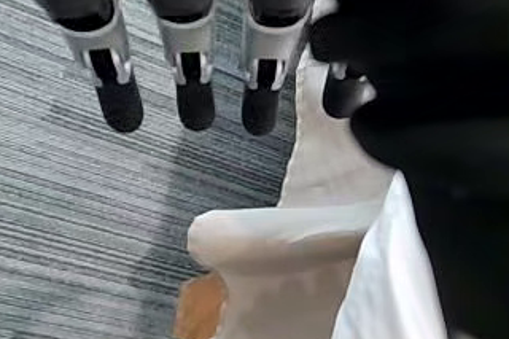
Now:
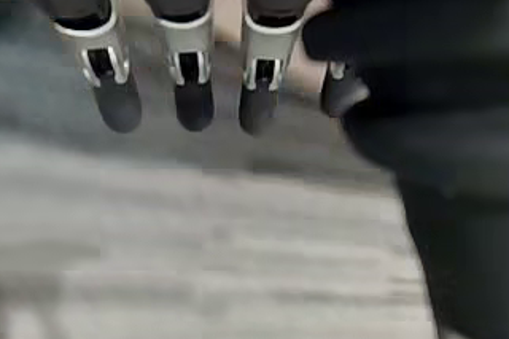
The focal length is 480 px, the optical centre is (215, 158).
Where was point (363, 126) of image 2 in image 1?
on the gripper
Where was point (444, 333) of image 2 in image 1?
on the gripper
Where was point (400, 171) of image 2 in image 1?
on the gripper
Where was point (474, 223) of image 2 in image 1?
on the gripper
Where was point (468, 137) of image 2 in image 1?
on the gripper
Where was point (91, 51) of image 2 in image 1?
on the gripper
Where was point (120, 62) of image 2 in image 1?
on the gripper
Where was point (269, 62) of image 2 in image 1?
on the gripper
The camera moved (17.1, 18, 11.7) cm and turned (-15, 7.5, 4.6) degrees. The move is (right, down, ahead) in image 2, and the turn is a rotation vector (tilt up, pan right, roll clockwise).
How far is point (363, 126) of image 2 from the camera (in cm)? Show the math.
Match in image 1: it moves with the camera, so can't triangulate
Estimated depth: about 7.3 cm
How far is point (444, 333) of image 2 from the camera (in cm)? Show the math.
Match in image 1: it moves with the camera, so can't triangulate
Estimated depth: about 8.8 cm
